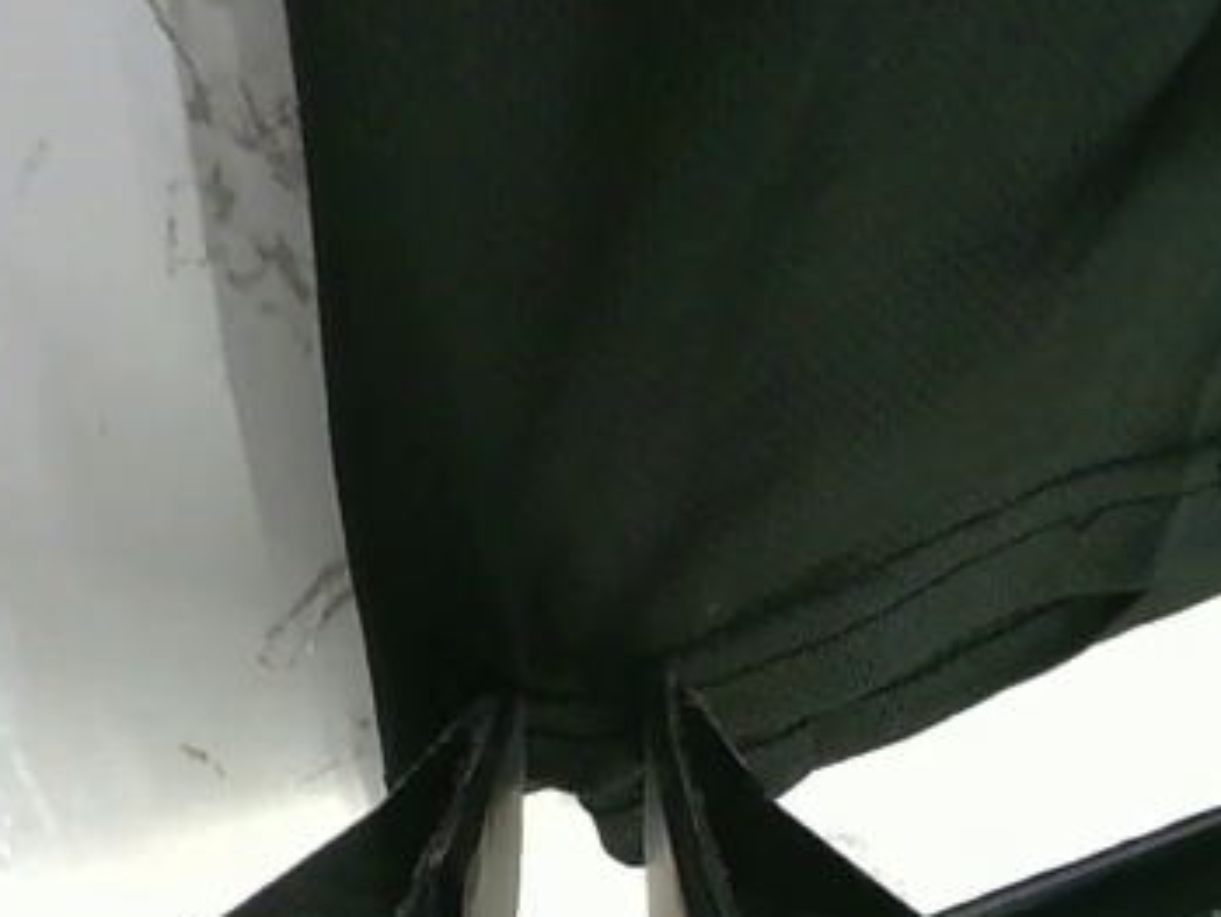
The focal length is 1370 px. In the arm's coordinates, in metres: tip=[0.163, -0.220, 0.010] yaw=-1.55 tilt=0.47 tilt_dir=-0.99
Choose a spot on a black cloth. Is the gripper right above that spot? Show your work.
Black cloth: at (954, 196)
Where the gripper would land: (564, 709)
Gap right in the image ~ 0.041 m
Gap up in the image ~ 0.052 m
Image right, in the arm's axes = (cos(yaw), sin(yaw)) = (cos(-1.55), sin(-1.55)) = (0.021, -1.000)
Image up, in the arm's axes = (-sin(yaw), cos(yaw)) = (1.000, 0.021)
Move = gap right * image right + gap up * image up = 0.041 * (0.021, -1.000) + 0.052 * (1.000, 0.021) = (0.053, -0.040) m
New position = tip + move = (0.163, -0.220) + (0.053, -0.040) = (0.216, -0.260) m
Length of the move = sqrt(0.053**2 + (-0.040)**2) = 0.066 m
Lined up (within 0.02 m)? 0.066 >= 0.02, so no
